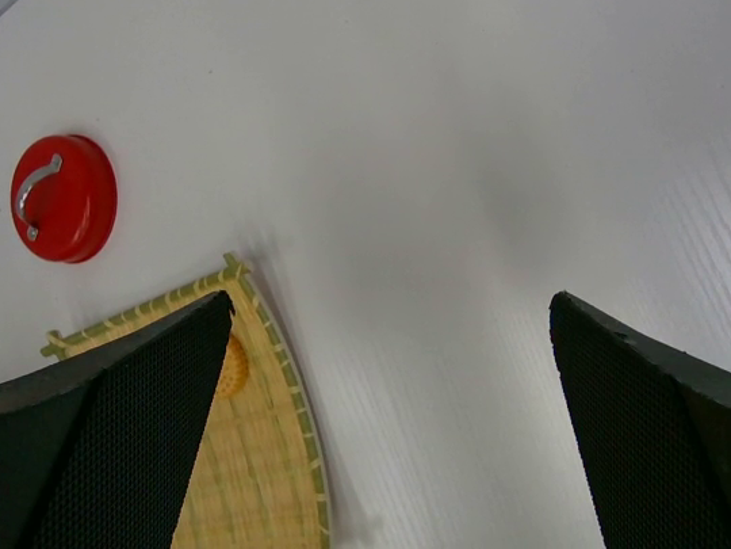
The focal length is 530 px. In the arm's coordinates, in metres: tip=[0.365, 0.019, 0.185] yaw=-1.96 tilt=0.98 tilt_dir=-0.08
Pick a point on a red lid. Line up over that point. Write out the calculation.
Red lid: pixel (64, 183)
Where the gripper would land: (512, 275)
Gap right in the picture ≈ -0.353 m
Gap up in the picture ≈ 0.066 m
Picture right, in the arm's axes = (cos(yaw), sin(yaw)) = (cos(-1.96), sin(-1.96)) = (-0.379, -0.925)
Picture up, in the arm's axes = (-sin(yaw), cos(yaw)) = (0.925, -0.379)
Move = gap right · picture right + gap up · picture up = -0.353 · (-0.379, -0.925) + 0.066 · (0.925, -0.379) = (0.195, 0.302) m
Target = tip + move = (0.365, 0.019) + (0.195, 0.302) = (0.560, 0.321) m
Length of the move = √(0.195² + 0.302²) = 0.359 m
Lined up to begin with (within 0.02 m)? 0.359 ≥ 0.02, so no
